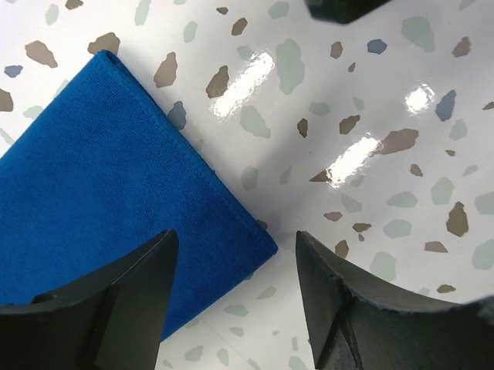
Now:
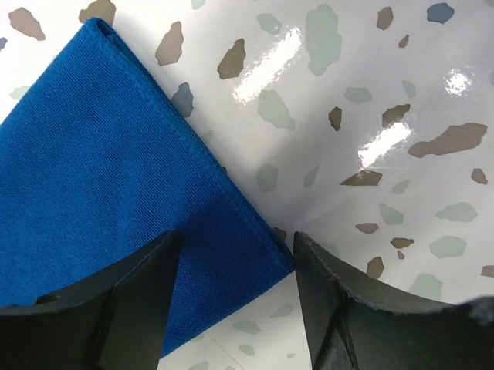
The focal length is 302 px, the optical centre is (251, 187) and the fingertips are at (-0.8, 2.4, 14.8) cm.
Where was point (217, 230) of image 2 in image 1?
[209, 222]
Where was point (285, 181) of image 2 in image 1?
[264, 180]
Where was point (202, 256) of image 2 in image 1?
[197, 245]
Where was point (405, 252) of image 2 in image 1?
[364, 235]
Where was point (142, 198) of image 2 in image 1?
[145, 198]
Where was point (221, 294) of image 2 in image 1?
[215, 278]
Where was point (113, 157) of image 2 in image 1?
[118, 164]
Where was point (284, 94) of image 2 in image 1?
[261, 109]
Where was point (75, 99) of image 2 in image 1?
[87, 116]
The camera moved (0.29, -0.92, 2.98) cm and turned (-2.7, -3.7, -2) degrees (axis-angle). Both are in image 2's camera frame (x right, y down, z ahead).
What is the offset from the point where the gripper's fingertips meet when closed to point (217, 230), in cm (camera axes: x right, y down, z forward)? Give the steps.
Match in image 1: (209, 222)
Lens distortion: small
With the camera's turn undone = (209, 222) rotated by (2.7, 3.7, 2) degrees = (228, 206)
Shift in y = 206 - 230 = -24 px
Pixels from centre = 206 - 187 = 19 px
Depth = (focal length * move down - pixels from centre * move ahead) / shift = (302 * (-0.92) - 19 * 2.98) / (-24) = (-277.84 - 56.62) / (-24) = -334.46 / (-24) = 13.9 cm
Right of the camera = (x - centre x) * depth / focal length = (217 - 251) * 13.9 / 302 = -1.6 cm
Down from the camera = (y - centre y) * depth / focal length = (230 - 187) * 13.9 / 302 = 2.0 cm
Offset = (right, down, depth) - fingertips = (-1.6, 2.0, 13.9) - (-0.8, 2.4, 14.8) = (-0.8, -0.4, -0.9) cm
Is that point where the fingertips would close? yes
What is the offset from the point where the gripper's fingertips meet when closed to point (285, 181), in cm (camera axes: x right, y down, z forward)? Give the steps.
Match in image 1: (264, 180)
Lens distortion: small
With the camera's turn undone = (264, 180) rotated by (2.7, 3.7, 2) degrees = (284, 166)
Shift in y = 166 - 181 = -15 px
Pixels from centre = 166 - 187 = -21 px
Depth = (focal length * move down - pixels from centre * move ahead) / shift = (302 * (-0.92) - (-21) * 2.98) / (-15) = (-277.84 - (-62.58)) / (-15) = -215.26 / (-15) = 14.4 cm
Right of the camera = (x - centre x) * depth / focal length = (285 - 251) * 14.4 / 302 = 1.6 cm
Down from the camera = (y - centre y) * depth / focal length = (181 - 187) * 14.4 / 302 = -0.3 cm
Offset = (right, down, depth) - fingertips = (1.6, -0.3, 14.4) - (-0.8, 2.4, 14.8) = (2.4, -2.7, -0.4) cm
Is that point where the fingertips would close? no
